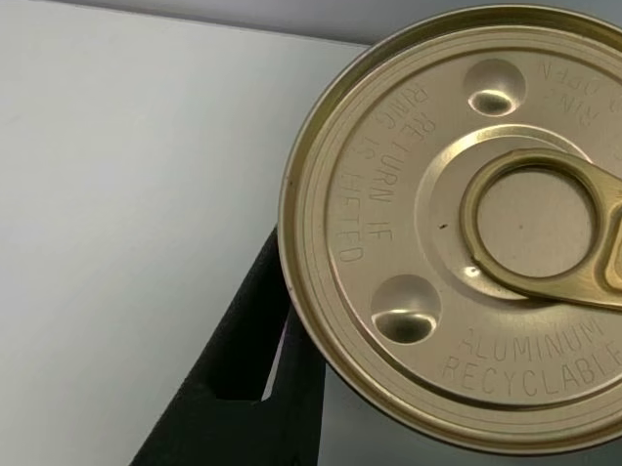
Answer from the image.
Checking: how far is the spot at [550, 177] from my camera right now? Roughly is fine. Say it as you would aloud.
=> nine centimetres
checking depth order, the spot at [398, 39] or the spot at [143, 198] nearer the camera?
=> the spot at [398, 39]
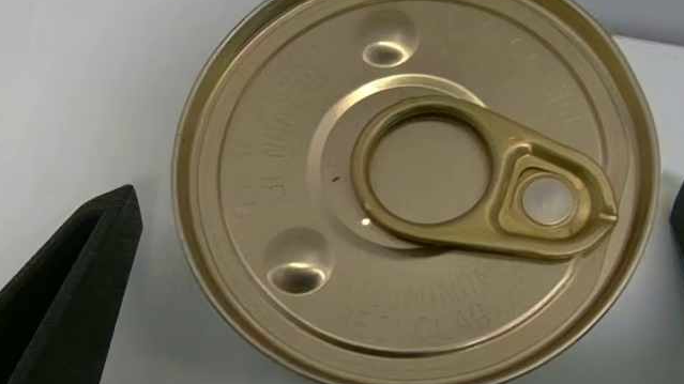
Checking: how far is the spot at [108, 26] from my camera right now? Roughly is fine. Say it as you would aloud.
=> seventeen centimetres
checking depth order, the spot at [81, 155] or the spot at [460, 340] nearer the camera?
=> the spot at [460, 340]
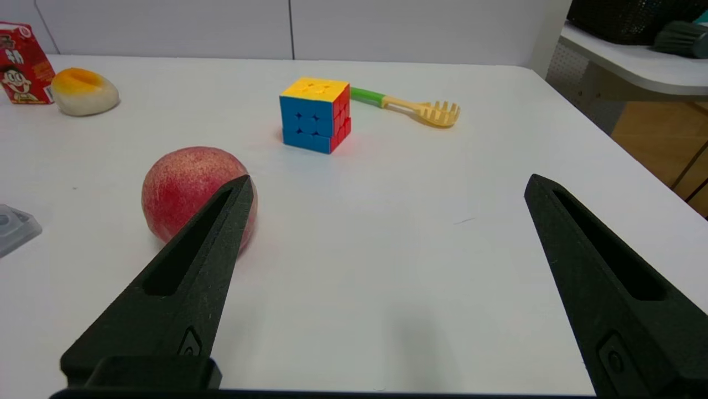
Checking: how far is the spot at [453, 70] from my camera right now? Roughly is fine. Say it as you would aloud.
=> fifty-eight centimetres
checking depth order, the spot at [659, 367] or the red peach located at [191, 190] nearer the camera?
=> the spot at [659, 367]
